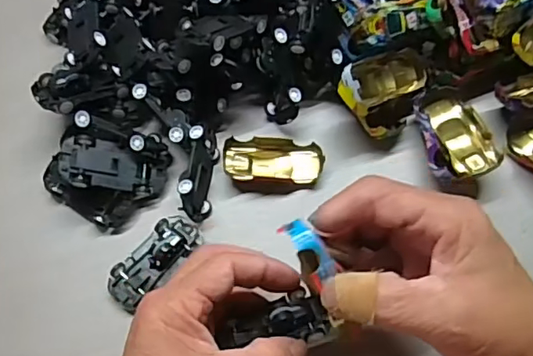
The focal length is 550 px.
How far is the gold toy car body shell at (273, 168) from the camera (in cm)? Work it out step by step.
Edge pixels: (222, 162), (323, 168)
True size ≈ 6.7 cm
Apparent size = sqrt((323 - 222)^2 + (168 - 162)^2) = 101 px
Distance from the camera = focal length * true size / apparent size = 550 * 6.7 / 101 = 36.5 cm
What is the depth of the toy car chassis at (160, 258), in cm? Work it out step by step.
Edge pixels: (191, 221), (113, 300)
True size ≈ 6.8 cm
Apparent size = sqrt((191 - 113)^2 + (300 - 221)^2) = 111 px
Distance from the camera = focal length * true size / apparent size = 550 * 6.8 / 111 = 33.7 cm
